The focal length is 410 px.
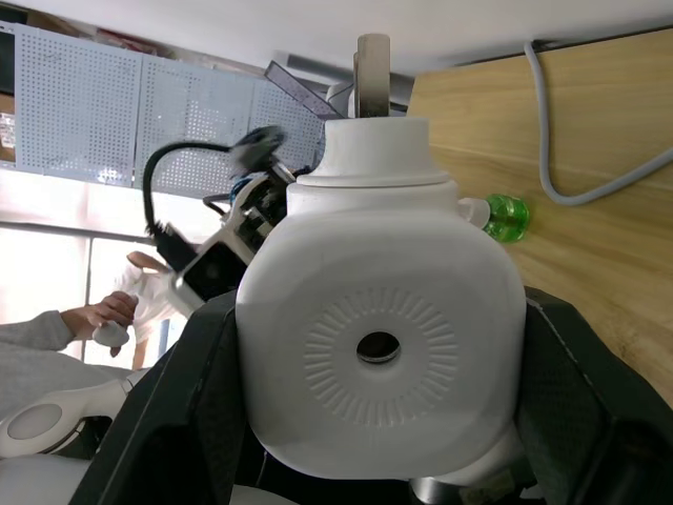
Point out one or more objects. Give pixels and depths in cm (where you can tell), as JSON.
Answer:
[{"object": "heater", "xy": [379, 336], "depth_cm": 8.1}, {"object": "person", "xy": [95, 317]}]

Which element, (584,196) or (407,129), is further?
(584,196)

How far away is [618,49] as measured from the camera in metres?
0.302

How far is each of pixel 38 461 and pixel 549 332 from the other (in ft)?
1.198

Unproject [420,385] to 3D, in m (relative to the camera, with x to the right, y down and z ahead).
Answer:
(0.017, 0.026, 0.080)

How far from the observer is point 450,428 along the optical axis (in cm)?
8.2

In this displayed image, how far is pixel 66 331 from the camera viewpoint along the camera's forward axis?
0.906 meters

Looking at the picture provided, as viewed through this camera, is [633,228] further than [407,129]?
Yes

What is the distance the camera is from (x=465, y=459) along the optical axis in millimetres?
83

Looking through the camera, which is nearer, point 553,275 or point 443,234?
point 443,234

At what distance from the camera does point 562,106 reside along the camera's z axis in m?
0.348

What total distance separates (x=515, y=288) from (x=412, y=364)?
2.4 cm

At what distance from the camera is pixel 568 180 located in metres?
0.335

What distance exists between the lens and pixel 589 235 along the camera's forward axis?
310 mm

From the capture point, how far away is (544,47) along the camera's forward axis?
39.1 centimetres

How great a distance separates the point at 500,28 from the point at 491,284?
1.302 feet

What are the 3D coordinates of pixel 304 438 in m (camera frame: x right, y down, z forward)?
(-0.006, 0.037, 0.082)
